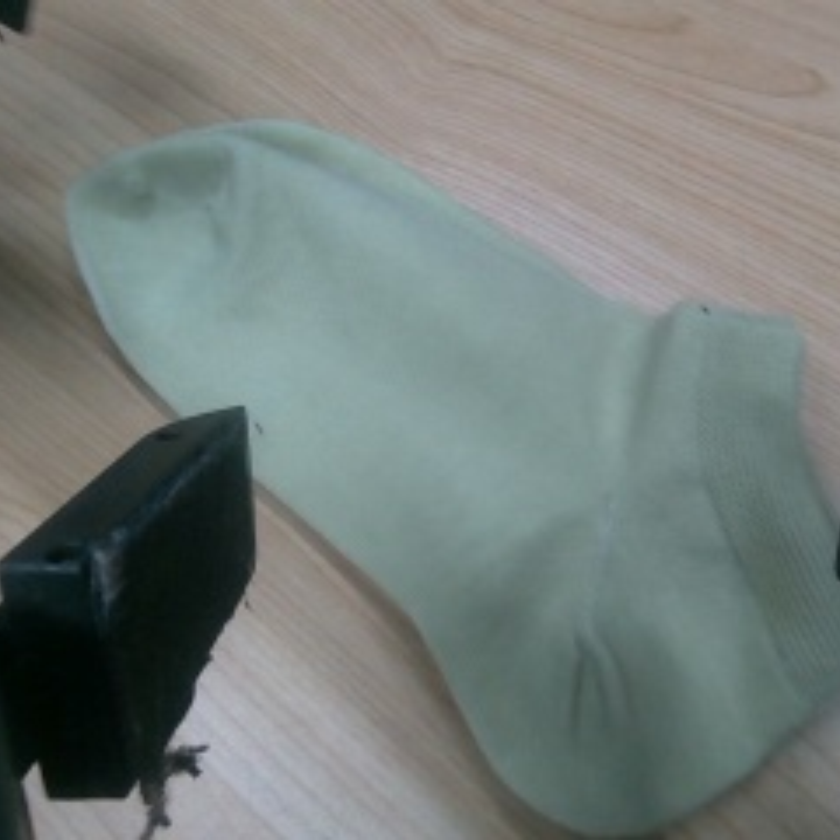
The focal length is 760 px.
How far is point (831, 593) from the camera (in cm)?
12.9
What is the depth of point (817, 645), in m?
0.129
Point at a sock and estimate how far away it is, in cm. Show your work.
Location: (463, 509)
Opposite edges: (262, 123), (799, 723)
Size in pixels = √((799 - 262)² + (723 - 123)²) = 805 px
Real size ≈ 17.9 cm
Distance from the camera = focal length · real size / size in pixels = 760 · 17.9 / 805 = 16.9 cm
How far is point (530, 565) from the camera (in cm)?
14.5
